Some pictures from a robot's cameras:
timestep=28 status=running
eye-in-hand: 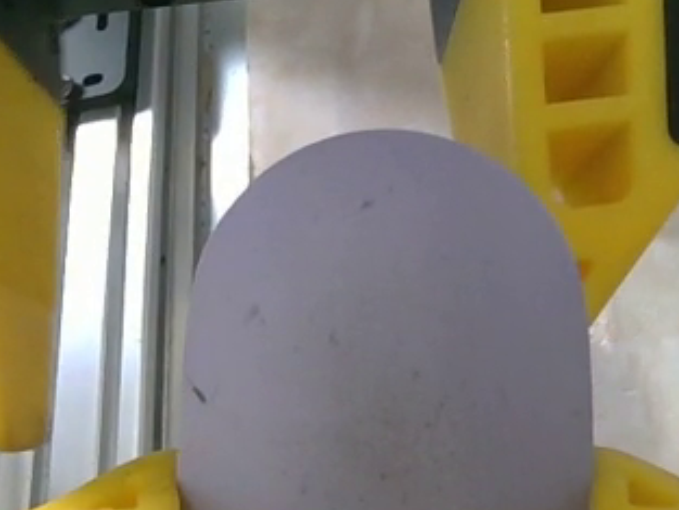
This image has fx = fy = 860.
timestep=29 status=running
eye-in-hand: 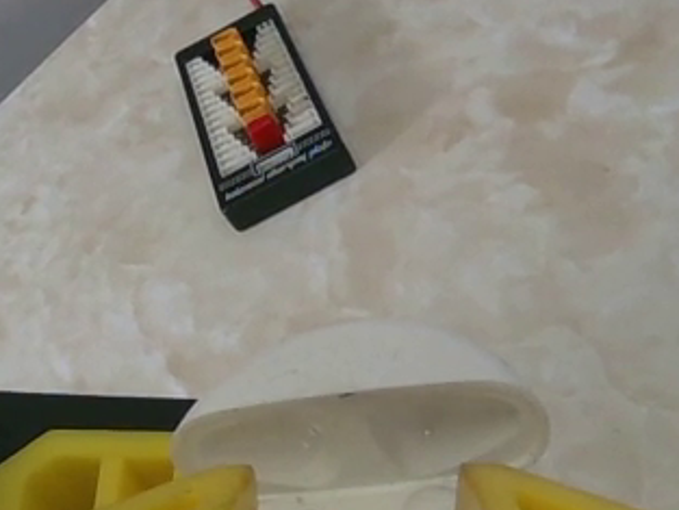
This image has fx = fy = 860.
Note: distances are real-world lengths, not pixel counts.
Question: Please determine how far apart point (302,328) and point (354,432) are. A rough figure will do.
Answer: 11 inches

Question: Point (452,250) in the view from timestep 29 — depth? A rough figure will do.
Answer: 15 inches

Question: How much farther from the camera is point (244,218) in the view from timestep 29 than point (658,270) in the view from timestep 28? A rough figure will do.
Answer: 5 inches

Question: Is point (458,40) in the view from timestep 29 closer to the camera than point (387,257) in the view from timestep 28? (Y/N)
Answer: N

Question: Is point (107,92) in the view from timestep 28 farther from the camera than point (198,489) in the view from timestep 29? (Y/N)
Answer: Y

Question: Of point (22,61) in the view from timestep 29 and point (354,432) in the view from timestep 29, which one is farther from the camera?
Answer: Point (22,61) in the view from timestep 29

